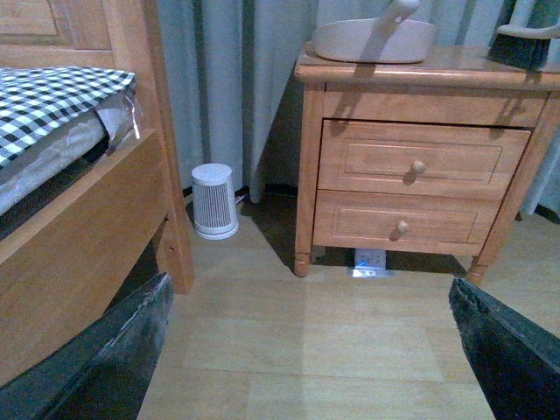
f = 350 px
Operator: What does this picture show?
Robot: It shows a room with a wooden bed on the left and a wooden cabinet with drawers standing near a pale blue-grey curtain.
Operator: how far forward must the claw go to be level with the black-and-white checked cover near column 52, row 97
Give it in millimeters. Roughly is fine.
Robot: ~348 millimetres
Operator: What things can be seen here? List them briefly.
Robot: Wooden bed, checked cover, wooden cabinet, white ribbed cylinder, pale curtain
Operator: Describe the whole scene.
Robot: A wooden bed frame with a checked cover stands on the left, and a wooden cabinet with round knobs stands towards the right with a pale rounded object on top. Between them, a white ribbed cylinder sits on the floor in front of a blue-grey curtain. Dark gripper fingers show at the lower left and lower right edges.
